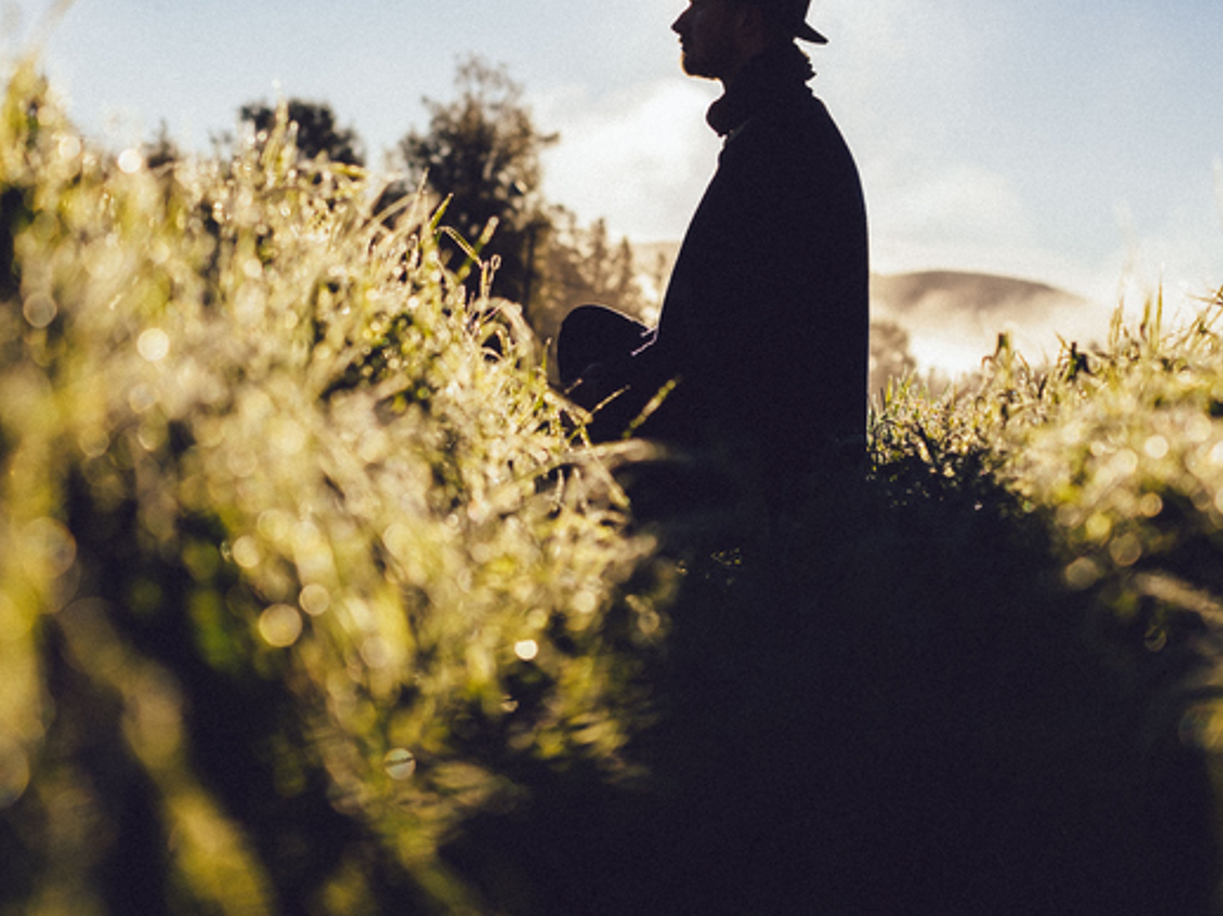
(1) What's the additional depth of the surface at (740,305) compared with the surface at (570,747)?
Solution: Looks like 0.88 m.
(2) What's the additional depth of the silhouetted man @ (747,249) compared with the surface at (1172,475)?
Solution: Looks like 0.82 m.
(3) What's the additional depth of the jacket collar @ (761,88) compared with the surface at (917,794)?
Solution: Looks like 1.11 m.
(4) The silhouetted man @ (747,249) and the jacket collar @ (761,88): distance?
Solution: 0.42 m or so.
(5) The surface at (917,794) is how far from the surface at (740,305)?
Solution: Around 0.97 m, point to point.
